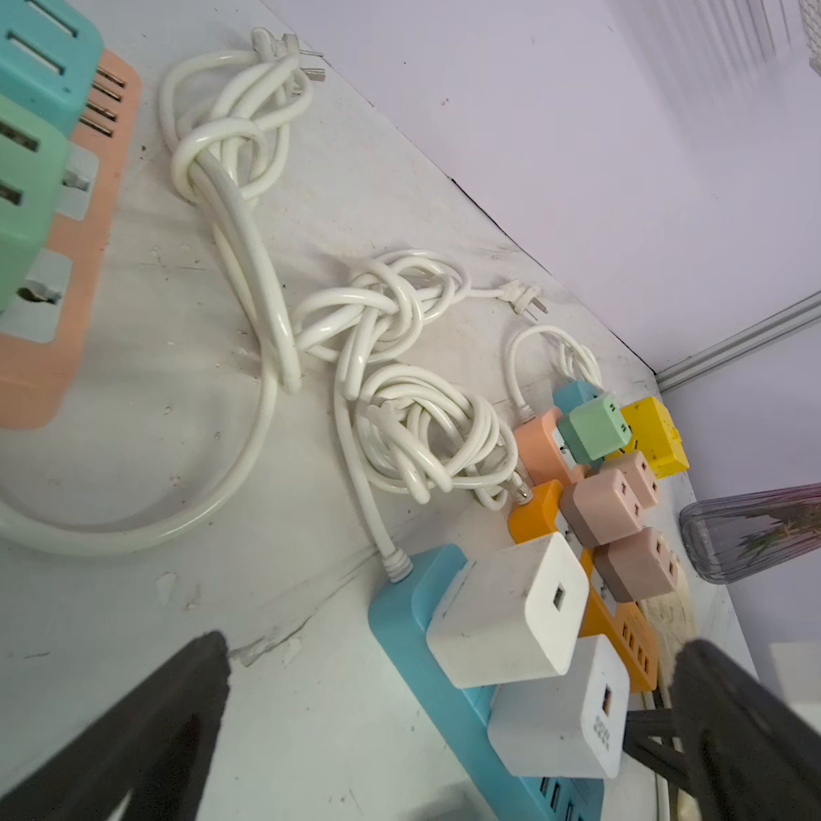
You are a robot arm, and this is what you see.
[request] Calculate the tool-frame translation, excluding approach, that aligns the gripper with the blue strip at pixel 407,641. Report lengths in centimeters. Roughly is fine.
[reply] left: 2 centimeters; down: 10 centimeters
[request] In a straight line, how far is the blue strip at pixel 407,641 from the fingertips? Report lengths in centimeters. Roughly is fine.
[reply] 13 centimeters
